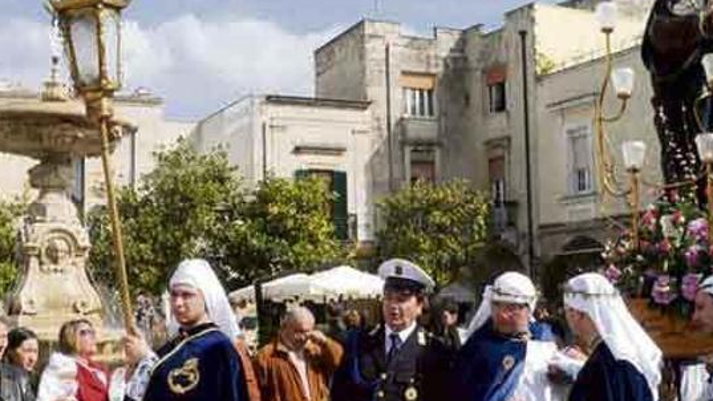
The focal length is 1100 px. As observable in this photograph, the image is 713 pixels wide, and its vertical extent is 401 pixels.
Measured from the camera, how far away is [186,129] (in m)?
45.4

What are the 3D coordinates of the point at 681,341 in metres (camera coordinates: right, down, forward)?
(2.38, 1.03, 8.13)

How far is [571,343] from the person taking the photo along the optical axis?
8397 mm

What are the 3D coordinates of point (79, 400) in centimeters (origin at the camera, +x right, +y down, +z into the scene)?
(-176, 127, 695)

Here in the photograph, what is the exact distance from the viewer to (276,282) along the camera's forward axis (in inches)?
920

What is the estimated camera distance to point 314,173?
38279 millimetres

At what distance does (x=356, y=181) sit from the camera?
1535 inches

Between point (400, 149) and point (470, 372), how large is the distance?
3330 centimetres

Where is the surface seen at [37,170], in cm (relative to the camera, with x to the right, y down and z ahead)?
(-364, -34, 1247)

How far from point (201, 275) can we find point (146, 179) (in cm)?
2929

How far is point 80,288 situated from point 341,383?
632cm

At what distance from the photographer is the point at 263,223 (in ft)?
105

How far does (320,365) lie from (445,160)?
103 ft

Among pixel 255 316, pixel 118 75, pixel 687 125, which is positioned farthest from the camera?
pixel 255 316

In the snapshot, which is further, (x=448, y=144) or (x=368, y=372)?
(x=448, y=144)

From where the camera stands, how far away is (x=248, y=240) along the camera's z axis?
31.9 m

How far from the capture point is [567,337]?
37.8 ft

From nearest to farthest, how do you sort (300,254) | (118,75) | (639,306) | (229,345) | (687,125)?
(229,345)
(118,75)
(639,306)
(687,125)
(300,254)

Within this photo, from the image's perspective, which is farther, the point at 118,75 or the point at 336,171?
the point at 336,171

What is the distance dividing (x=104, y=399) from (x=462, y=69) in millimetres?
33669

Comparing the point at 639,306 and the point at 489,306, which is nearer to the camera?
the point at 489,306

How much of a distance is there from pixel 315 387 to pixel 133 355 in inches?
104

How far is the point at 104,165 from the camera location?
6356mm
